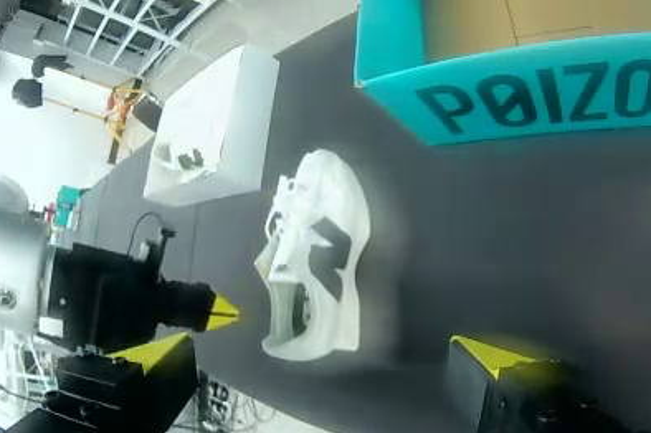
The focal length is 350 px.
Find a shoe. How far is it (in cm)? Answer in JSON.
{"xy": [316, 228], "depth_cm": 42.2}
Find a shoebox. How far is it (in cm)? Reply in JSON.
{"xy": [544, 4], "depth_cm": 33.9}
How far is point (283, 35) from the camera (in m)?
2.198
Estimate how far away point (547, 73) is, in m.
0.233
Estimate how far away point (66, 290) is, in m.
0.214
